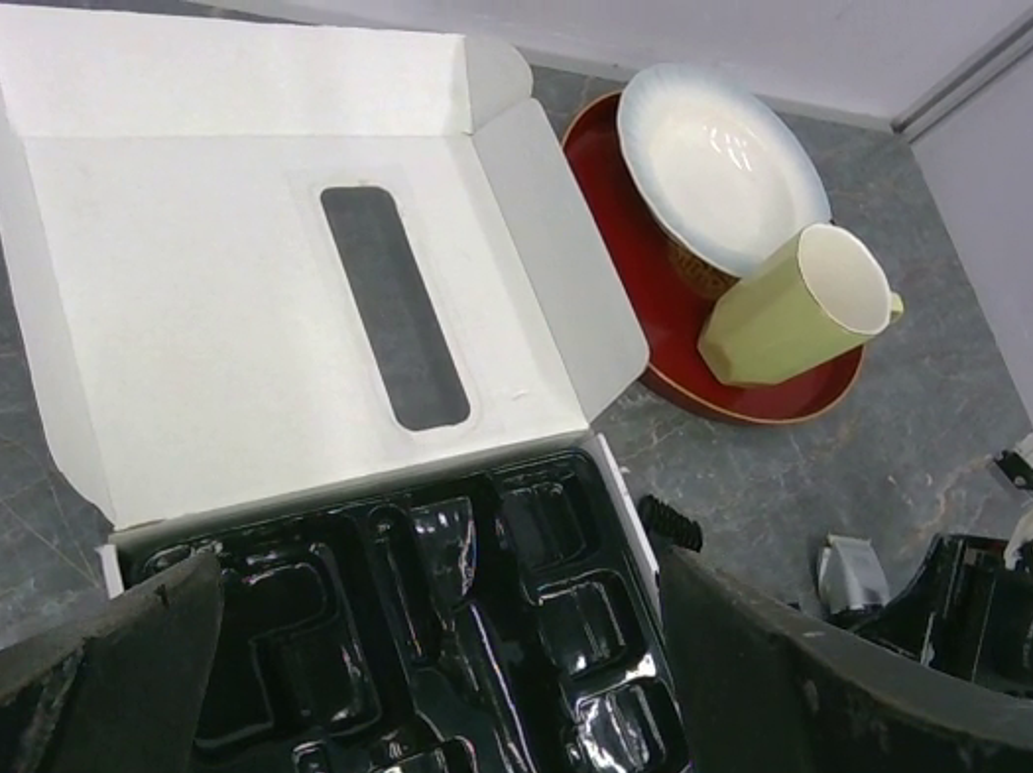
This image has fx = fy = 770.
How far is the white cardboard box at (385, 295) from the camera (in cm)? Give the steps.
Actual span ~ 29.3 cm
Edge pixels: (15, 297), (625, 294)
Span in pixels = sqrt((625 - 15)**2 + (297 - 294)**2) = 610 px
Depth = focal length * actual span / span in pixels = 770 * 29.3 / 610 = 37.0 cm
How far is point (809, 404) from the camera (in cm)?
59.4
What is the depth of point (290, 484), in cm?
36.4
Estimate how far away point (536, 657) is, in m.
0.40
